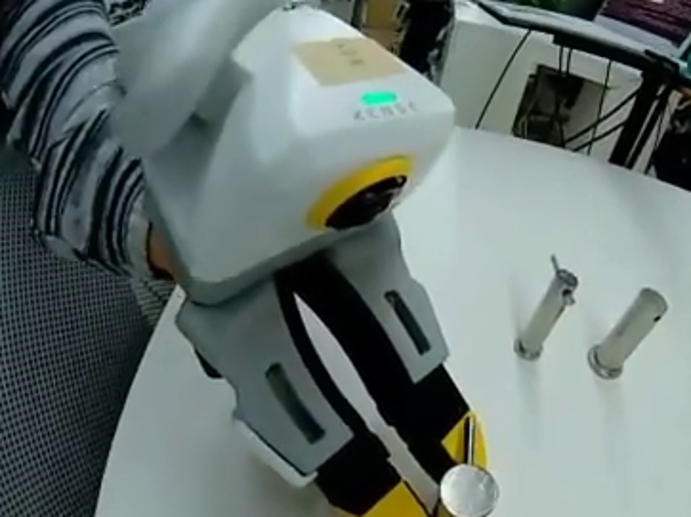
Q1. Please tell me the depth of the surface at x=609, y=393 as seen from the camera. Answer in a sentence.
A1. The distance between the lens and the surface at x=609, y=393 is 7.8 inches.

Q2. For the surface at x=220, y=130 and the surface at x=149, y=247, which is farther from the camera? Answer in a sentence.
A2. From the camera's viewpoint, the farther of the surface at x=220, y=130 and the surface at x=149, y=247 is the surface at x=149, y=247.

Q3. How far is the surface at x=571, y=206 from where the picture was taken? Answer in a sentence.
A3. Seen from the camera, the surface at x=571, y=206 lies at a depth of 14.1 inches.

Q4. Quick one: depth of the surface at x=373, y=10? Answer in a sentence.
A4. Looking through the camera, the surface at x=373, y=10 is about 171.9 inches away.

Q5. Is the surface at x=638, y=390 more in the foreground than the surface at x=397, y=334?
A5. No.

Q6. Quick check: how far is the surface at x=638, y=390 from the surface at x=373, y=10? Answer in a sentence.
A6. The distance separating the surface at x=638, y=390 and the surface at x=373, y=10 is roughly 206.6 inches.

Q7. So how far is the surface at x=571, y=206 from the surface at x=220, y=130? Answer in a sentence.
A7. A straight line from the surface at x=571, y=206 to the surface at x=220, y=130 would be 14.7 inches long.

